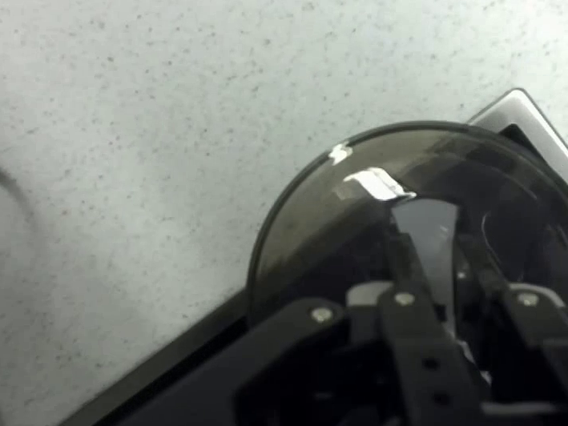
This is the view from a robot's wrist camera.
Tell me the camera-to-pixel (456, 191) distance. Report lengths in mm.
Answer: roughly 174 mm
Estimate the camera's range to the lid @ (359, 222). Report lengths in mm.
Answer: roughly 179 mm
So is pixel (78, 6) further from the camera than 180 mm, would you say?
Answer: yep
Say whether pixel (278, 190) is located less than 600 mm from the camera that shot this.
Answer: yep
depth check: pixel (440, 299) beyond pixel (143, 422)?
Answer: yep
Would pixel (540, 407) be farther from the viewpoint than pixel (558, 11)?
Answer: nope
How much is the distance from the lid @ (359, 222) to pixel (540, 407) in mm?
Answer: roughly 91 mm
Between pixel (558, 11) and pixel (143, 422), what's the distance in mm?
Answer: roughly 214 mm
